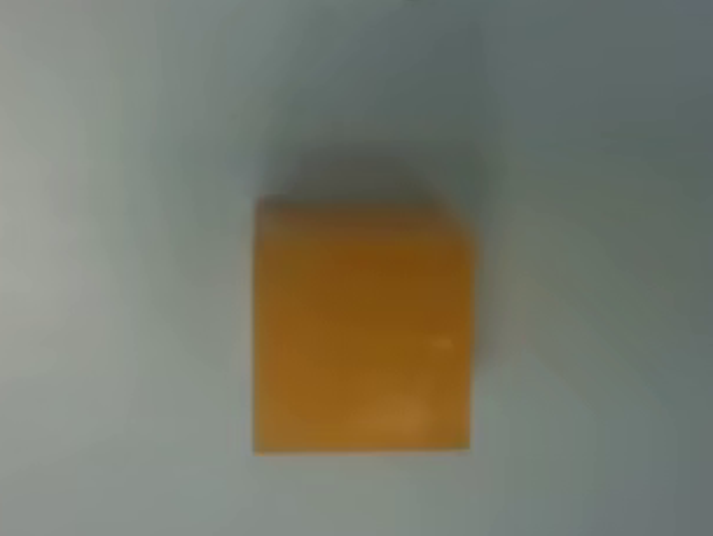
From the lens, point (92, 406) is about 29.1 cm away.
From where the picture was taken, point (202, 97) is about 28.2 cm away.
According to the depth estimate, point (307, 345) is 24.9 cm from the camera.
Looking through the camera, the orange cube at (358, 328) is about 24.9 cm away.
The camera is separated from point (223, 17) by 28.0 cm.
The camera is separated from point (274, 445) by 25.2 cm.
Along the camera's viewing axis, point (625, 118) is 28.7 cm out.
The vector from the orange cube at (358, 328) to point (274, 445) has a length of 2.6 cm.
